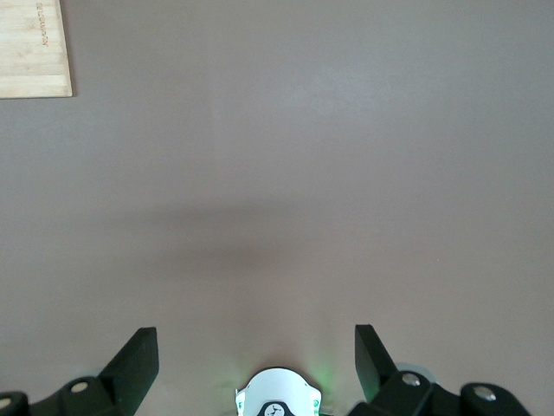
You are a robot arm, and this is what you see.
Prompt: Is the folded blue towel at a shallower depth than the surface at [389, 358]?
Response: This image doesn't seem to have a folded blue towel in it.

